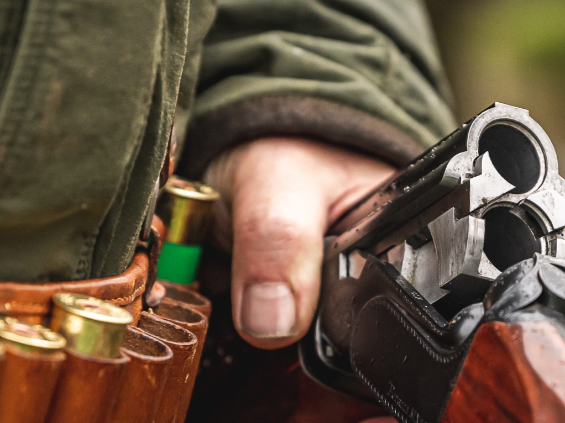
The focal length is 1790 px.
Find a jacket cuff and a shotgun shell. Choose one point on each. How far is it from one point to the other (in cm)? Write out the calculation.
Jacket cuff: pixel (294, 125), depth ≈ 65.2 cm
Shotgun shell: pixel (183, 227), depth ≈ 61.6 cm
Offset in the image plane ≈ 5.3 cm
Depth offset = 65.2 - 61.6 = 3.6 cm
Straight-line distance = √(offset in the image plane² + depth offset²) = √(5.3² + 3.6²) = 6.4 cm
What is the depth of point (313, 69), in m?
0.662
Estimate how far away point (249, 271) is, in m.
0.619
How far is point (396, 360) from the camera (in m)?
0.558
